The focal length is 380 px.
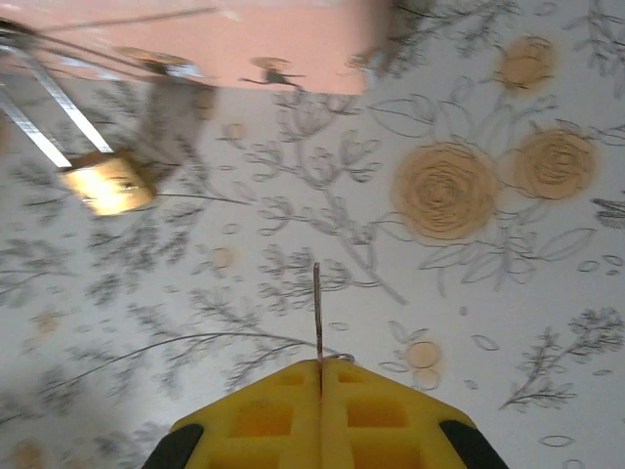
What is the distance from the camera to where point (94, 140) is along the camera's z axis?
0.176m

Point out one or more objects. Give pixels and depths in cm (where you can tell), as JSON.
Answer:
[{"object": "pink box", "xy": [244, 39], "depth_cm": 10.8}, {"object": "key", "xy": [317, 313]}, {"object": "padlock", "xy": [107, 183], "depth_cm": 15.4}]

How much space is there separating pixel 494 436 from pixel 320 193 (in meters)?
0.119

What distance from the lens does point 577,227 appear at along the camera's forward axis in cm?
14.1

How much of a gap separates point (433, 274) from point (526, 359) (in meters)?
0.048

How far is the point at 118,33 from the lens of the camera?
11.3cm

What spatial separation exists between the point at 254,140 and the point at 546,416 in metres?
0.160

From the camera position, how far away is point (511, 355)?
147 millimetres

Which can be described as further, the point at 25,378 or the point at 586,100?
the point at 25,378

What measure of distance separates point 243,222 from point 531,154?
0.385ft

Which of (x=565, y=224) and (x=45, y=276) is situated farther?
(x=45, y=276)

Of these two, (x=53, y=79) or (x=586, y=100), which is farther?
(x=53, y=79)

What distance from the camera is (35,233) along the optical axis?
18.3cm

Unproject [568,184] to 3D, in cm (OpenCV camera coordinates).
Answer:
(9.5, -1.9, 14.1)

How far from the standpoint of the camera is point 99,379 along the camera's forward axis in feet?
0.591

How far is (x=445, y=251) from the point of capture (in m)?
0.150

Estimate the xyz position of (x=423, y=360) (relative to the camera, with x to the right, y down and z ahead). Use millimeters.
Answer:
(44, 51, 153)

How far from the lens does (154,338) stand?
0.174m
